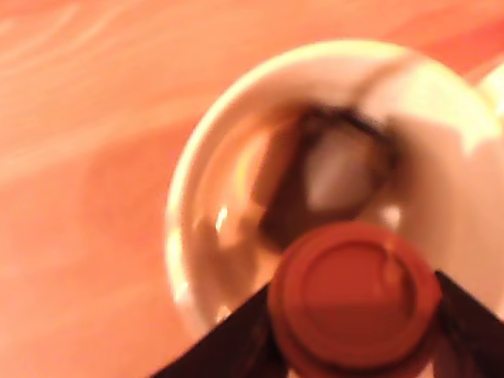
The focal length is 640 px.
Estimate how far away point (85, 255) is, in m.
0.207
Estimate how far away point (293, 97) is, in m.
0.179
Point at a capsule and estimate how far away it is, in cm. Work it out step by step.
Pixel: (355, 306)
Edge pixels: (269, 300), (434, 319)
Apparent span = sqrt((434 - 269)^2 + (319 - 300)^2) = 166 px
Actual span: about 2.8 cm
Depth = focal length * actual span / apparent span = 640 * 2.8 / 166 = 10.8 cm
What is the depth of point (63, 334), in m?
0.204
